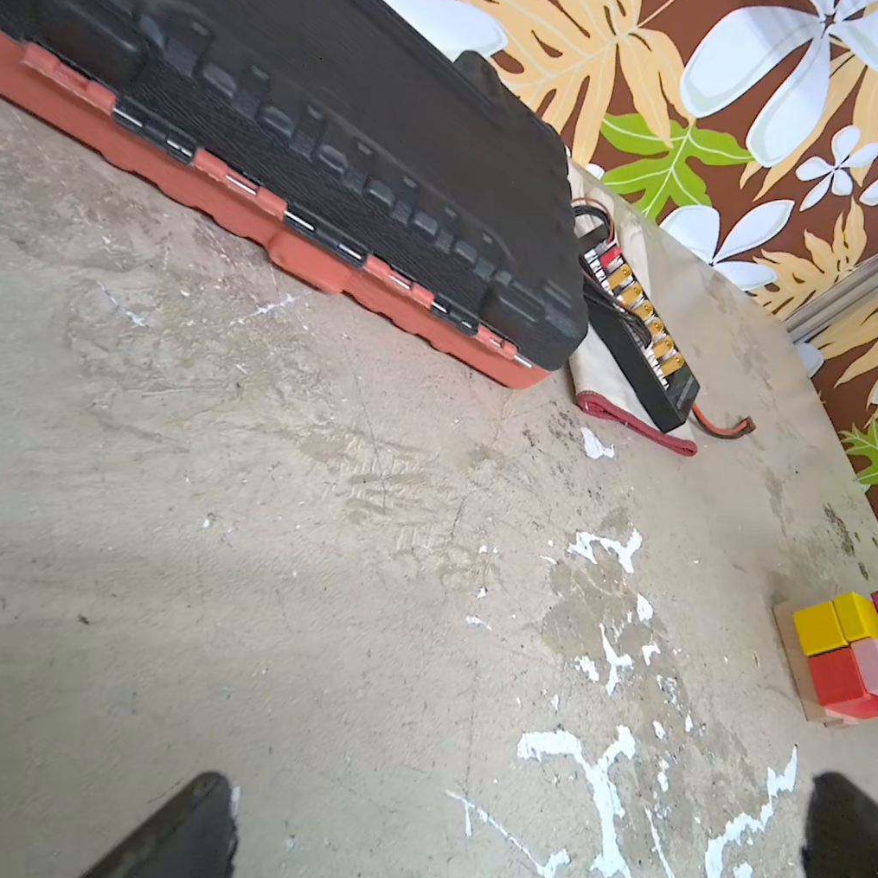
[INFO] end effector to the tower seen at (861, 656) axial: 22.2 cm.
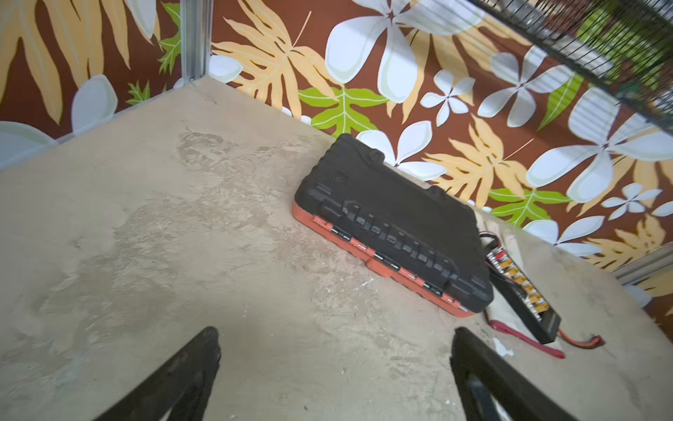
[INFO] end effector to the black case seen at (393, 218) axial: 19.7 cm.
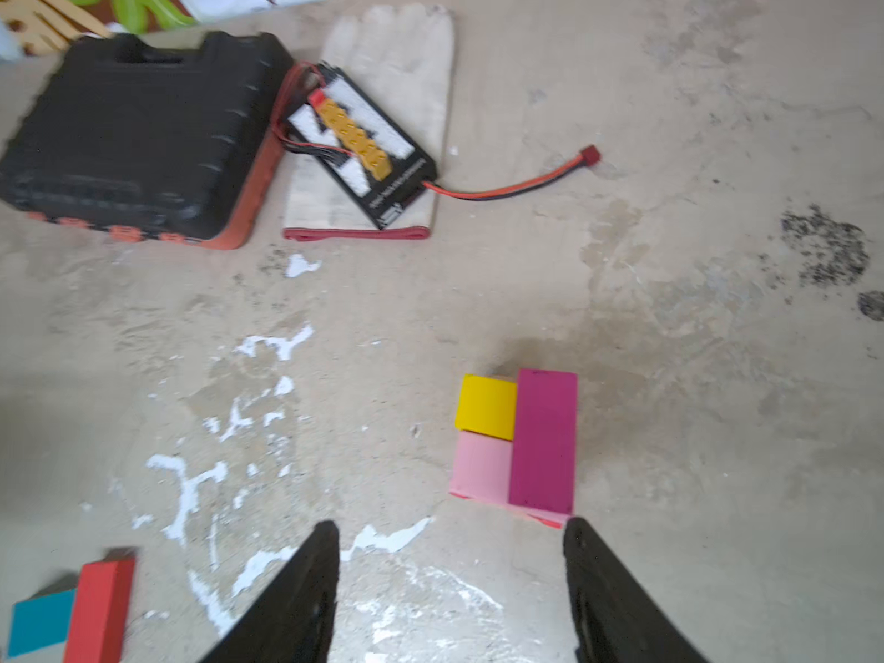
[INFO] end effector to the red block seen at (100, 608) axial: 8.7 cm.
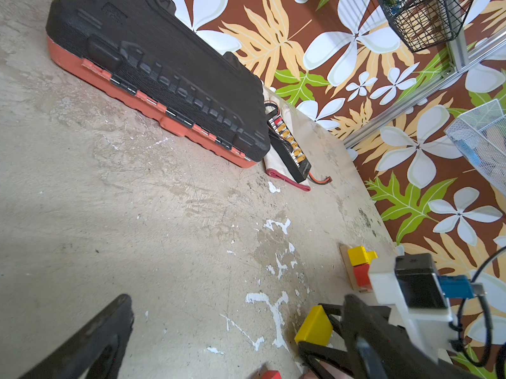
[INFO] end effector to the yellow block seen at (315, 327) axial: 8.6 cm.
